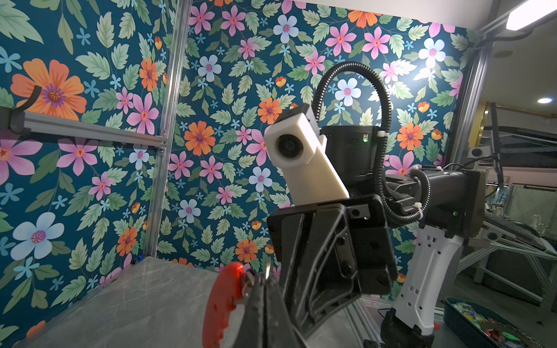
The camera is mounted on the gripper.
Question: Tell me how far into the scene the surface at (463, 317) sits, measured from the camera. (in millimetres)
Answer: 591 millimetres.

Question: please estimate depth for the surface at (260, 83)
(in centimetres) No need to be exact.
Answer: 71 centimetres.

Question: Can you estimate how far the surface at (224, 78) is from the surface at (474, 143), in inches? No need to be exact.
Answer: 36 inches.

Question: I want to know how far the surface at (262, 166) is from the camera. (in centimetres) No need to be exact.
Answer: 73 centimetres.

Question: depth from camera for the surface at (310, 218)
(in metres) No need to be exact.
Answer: 0.17 metres.

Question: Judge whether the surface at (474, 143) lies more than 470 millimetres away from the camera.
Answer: Yes.

